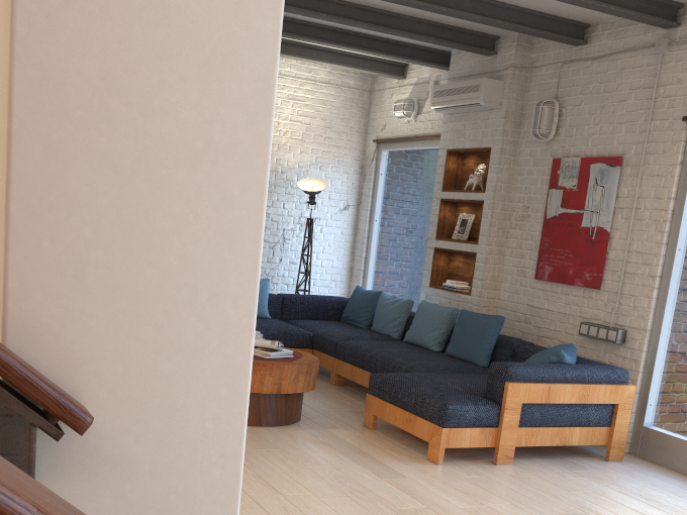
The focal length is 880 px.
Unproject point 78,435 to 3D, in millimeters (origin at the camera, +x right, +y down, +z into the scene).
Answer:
(-466, 310, 1508)

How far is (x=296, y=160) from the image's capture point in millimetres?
9801

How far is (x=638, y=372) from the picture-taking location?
6.19 m

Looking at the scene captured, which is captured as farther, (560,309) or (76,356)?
(560,309)

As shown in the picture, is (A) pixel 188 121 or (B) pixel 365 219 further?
(B) pixel 365 219

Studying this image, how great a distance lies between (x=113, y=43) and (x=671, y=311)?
537 centimetres

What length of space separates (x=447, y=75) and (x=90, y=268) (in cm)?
761

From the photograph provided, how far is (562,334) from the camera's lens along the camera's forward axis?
22.8 ft

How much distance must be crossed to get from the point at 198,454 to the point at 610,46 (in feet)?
19.6

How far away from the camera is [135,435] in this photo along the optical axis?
61.2 inches

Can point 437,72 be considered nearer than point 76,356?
No

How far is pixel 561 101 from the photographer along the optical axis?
727 centimetres

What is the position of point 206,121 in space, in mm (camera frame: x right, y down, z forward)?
(-236, -229, 1574)

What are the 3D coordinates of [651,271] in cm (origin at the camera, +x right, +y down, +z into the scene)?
(212, 11, 621)

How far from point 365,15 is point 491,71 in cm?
126

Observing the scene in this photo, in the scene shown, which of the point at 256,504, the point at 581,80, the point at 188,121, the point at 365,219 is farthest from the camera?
the point at 365,219

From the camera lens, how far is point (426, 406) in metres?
5.46

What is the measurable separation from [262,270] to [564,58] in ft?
12.9

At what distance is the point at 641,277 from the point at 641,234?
0.30m

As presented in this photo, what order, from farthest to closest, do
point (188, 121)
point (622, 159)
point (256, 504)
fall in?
point (622, 159) → point (256, 504) → point (188, 121)

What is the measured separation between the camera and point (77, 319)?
1496mm

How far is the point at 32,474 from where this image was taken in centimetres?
139

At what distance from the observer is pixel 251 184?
63.8 inches
